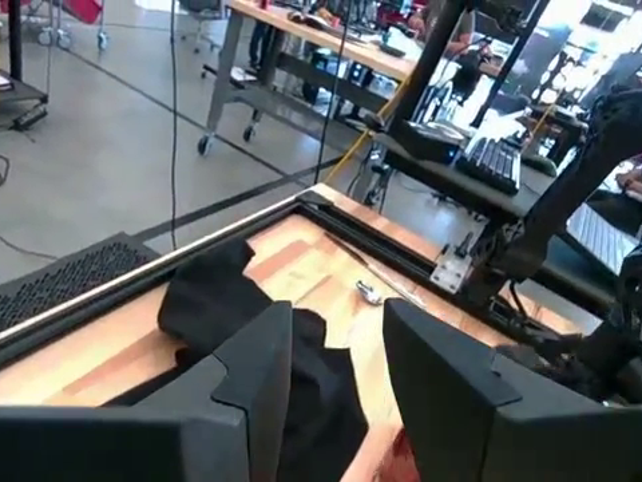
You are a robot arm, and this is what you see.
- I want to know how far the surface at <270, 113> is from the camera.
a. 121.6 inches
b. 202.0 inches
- a
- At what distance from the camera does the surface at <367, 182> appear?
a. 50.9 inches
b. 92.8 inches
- a
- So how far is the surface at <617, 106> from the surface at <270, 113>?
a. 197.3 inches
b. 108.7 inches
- b
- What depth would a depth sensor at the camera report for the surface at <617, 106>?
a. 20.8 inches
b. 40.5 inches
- a
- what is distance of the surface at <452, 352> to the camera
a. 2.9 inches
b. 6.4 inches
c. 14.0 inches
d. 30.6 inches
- a
